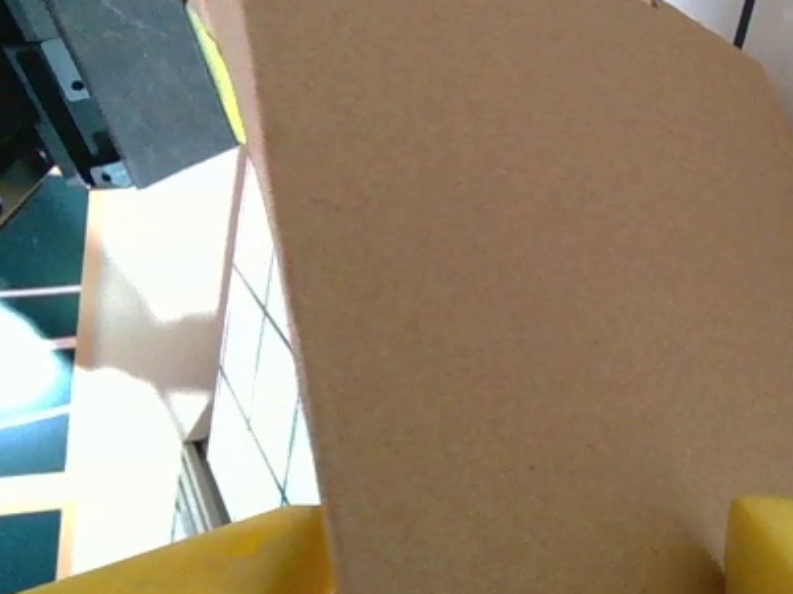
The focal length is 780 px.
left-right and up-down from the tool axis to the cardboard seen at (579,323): 1 centimetre right, 2 centimetres up
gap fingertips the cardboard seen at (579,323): 3 centimetres
